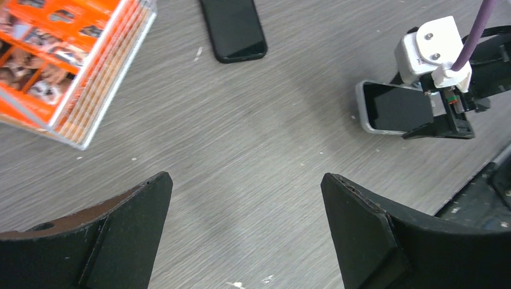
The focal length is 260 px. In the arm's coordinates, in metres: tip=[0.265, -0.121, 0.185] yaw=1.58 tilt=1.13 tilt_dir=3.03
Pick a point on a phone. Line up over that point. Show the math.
Phone: pixel (231, 17)
Where the gripper would land: (215, 194)
Gap right in the picture ≈ 0.011 m
Gap up in the picture ≈ 0.243 m
Picture right, in the arm's axes = (cos(yaw), sin(yaw)) = (cos(1.58), sin(1.58)) = (-0.009, 1.000)
Picture up, in the arm's axes = (-sin(yaw), cos(yaw)) = (-1.000, -0.009)
Move = gap right * picture right + gap up * picture up = 0.011 * (-0.009, 1.000) + 0.243 * (-1.000, -0.009) = (-0.243, 0.009) m
Target = tip + move = (0.265, -0.121) + (-0.243, 0.009) = (0.022, -0.112) m
Length of the move = sqrt((-0.243)^2 + 0.009^2) = 0.243 m
Lined up before moving (within 0.02 m)? 0.243 >= 0.02, so no
